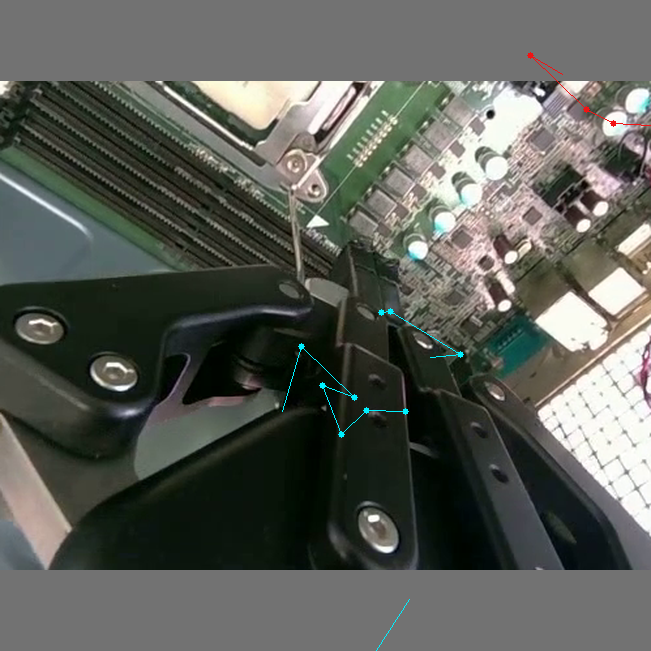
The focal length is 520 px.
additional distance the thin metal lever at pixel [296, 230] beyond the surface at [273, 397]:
8.6 cm.
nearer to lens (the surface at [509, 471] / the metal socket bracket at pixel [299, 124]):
The surface at [509, 471].
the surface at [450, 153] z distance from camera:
18.6 cm.
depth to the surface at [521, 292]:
21.1 cm.
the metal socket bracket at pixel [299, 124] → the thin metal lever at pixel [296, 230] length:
4.1 cm.
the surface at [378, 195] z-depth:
18.9 cm.
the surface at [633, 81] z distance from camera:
17.2 cm.
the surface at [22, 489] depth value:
6.9 cm.
